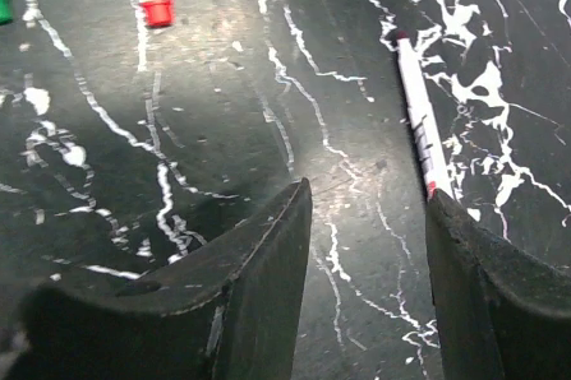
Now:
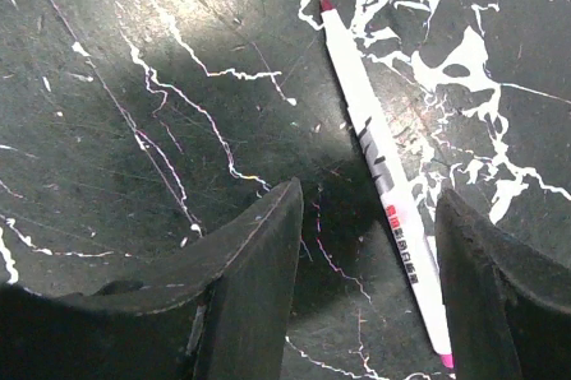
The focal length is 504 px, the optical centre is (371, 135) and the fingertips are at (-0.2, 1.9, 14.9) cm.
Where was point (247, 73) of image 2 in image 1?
[343, 76]
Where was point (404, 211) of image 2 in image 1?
[440, 187]
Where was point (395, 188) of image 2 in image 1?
[435, 169]
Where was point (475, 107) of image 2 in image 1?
[491, 118]
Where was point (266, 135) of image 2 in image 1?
[351, 122]
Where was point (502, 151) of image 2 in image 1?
[507, 152]
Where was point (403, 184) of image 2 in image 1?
[441, 167]
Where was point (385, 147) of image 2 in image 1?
[432, 137]
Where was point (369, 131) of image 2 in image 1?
[424, 125]
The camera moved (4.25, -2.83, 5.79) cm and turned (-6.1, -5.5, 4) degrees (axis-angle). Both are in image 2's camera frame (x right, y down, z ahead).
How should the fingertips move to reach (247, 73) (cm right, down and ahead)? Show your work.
In image 1: (343, 76)
Lens distortion: small
Corrected for the turn = (343, 76) rotated by (6.1, 5.5, -4) degrees = (385, 21)
Parallax in x = 385 - 247 = 138 px
Pixels from centre = 385 - 371 = 14 px
Depth = (focal length * move right - pixels from centre * move ahead) / parallax = (504 * 4.25 - 14 * 5.79) / 138 = (2142 - 81.06) / 138 = 2060.94 / 138 = 14.9 cm
Right of the camera = (x - centre x) * depth / focal length = (247 - 371) * 14.9 / 504 = -3.7 cm
Down from the camera = (y - centre y) * depth / focal length = (73 - 135) * 14.9 / 504 = -1.8 cm
Offset = (right, down, depth) - fingertips = (-3.7, -1.8, 14.9) - (-0.2, 1.9, 14.9) = (-3.5, -3.7, 0.0) cm
Between the fingers? no
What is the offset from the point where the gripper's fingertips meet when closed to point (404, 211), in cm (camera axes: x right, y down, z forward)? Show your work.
In image 1: (440, 187)
Lens distortion: small
Corrected for the turn = (440, 187) rotated by (6.1, 5.5, -4) degrees = (491, 127)
Parallax in x = 491 - 404 = 87 px
Pixels from centre = 491 - 371 = 120 px
Depth = (focal length * move right - pixels from centre * move ahead) / parallax = (504 * 4.25 - 120 * 5.79) / 87 = (2142 - 694.8) / 87 = 1447.2 / 87 = 16.6 cm
Right of the camera = (x - centre x) * depth / focal length = (404 - 371) * 16.6 / 504 = 1.1 cm
Down from the camera = (y - centre y) * depth / focal length = (211 - 135) * 16.6 / 504 = 2.5 cm
Offset = (right, down, depth) - fingertips = (1.1, 2.5, 16.6) - (-0.2, 1.9, 14.9) = (1.3, 0.6, 1.7) cm
Between the fingers? maybe
